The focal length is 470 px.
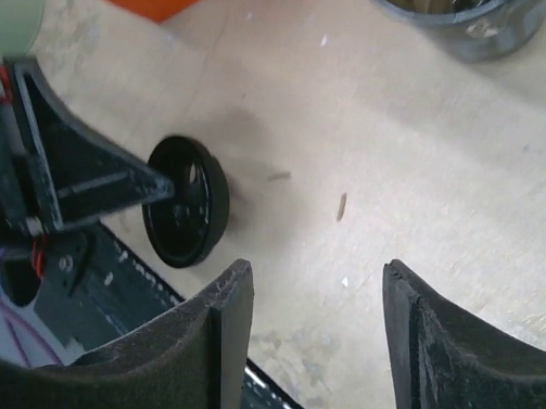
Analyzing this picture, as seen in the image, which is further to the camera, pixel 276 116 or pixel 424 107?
pixel 276 116

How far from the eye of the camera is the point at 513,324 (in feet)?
0.823

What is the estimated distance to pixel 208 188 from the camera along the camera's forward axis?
29.4 centimetres

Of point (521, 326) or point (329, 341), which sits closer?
point (521, 326)

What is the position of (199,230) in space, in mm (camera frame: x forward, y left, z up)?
(324, 49, -18)

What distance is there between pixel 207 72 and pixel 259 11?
0.210 feet

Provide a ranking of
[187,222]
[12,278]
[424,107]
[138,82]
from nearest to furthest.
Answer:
[424,107] < [187,222] < [138,82] < [12,278]

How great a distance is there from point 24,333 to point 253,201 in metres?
0.335

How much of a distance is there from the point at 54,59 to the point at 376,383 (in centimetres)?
44.7

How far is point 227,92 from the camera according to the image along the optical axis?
37.6cm

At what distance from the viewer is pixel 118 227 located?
45.0cm

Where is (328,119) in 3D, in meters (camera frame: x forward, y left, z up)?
(0.323, -0.039, 0.058)

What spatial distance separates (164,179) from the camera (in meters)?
0.340

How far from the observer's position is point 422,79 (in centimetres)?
28.5

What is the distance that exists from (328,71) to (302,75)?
2.1cm

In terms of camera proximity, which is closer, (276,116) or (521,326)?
(521,326)

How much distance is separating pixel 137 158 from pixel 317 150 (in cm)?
12.2

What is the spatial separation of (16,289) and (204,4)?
0.362 meters

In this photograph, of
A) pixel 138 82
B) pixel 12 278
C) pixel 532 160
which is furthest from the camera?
pixel 12 278

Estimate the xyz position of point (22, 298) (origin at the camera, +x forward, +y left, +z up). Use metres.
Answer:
(0.528, 0.266, -0.101)

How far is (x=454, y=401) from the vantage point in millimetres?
65

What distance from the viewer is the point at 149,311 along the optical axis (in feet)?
1.380

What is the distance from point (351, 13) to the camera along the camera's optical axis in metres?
0.314
